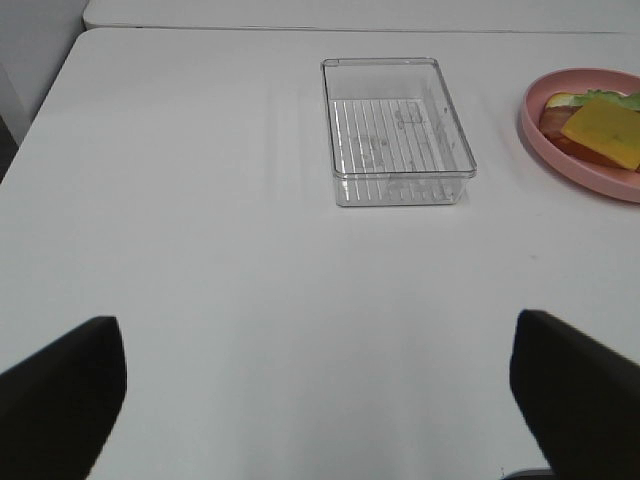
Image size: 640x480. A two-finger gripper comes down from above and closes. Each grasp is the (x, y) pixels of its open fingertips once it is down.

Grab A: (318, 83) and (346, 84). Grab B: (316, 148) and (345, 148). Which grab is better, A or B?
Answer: B

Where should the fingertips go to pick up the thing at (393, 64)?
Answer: [[315, 142], [345, 144]]

